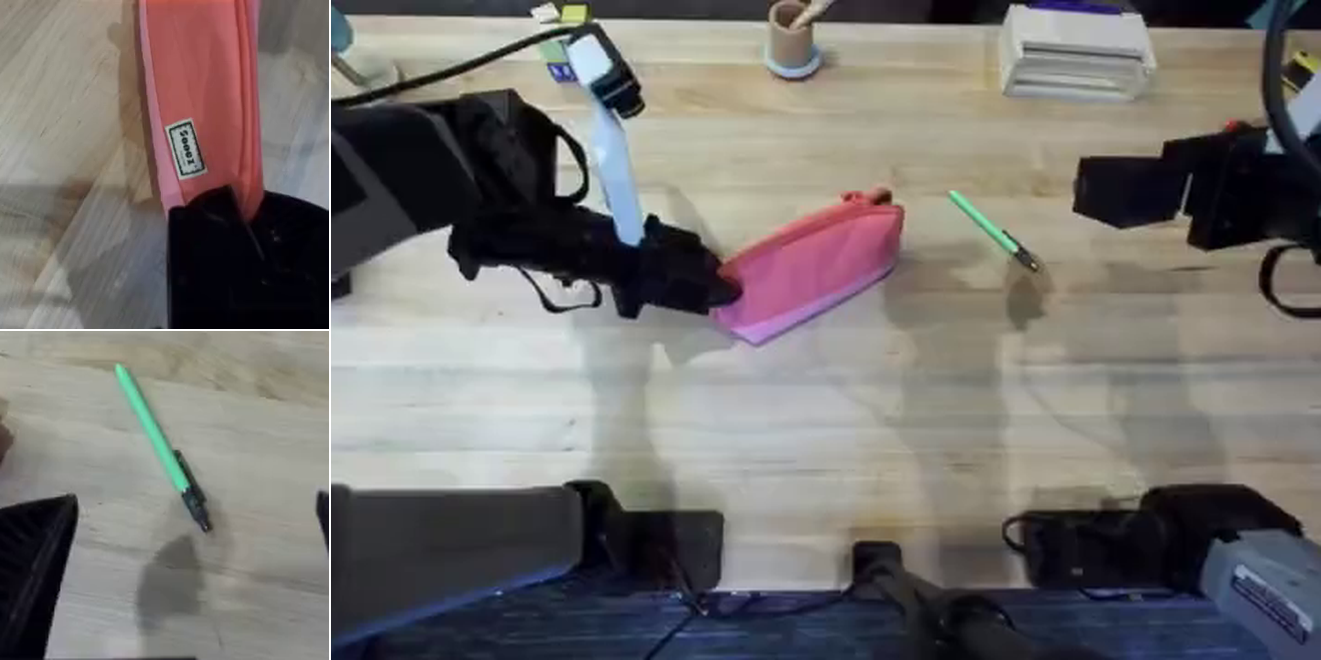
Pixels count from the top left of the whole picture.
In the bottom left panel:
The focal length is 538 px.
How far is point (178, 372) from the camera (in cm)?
41.9
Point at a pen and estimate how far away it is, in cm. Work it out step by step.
Pixel: (160, 444)
Endpoints: (116, 364), (211, 528)
Span in the image = √((211 − 116)² + (528 − 364)²) = 190 px
Physical span ≈ 14.6 cm
Depth = focal length × physical span ÷ span in the image = 538 × 14.6 ÷ 190 = 41.3 cm
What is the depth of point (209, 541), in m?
0.387
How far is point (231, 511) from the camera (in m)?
0.391
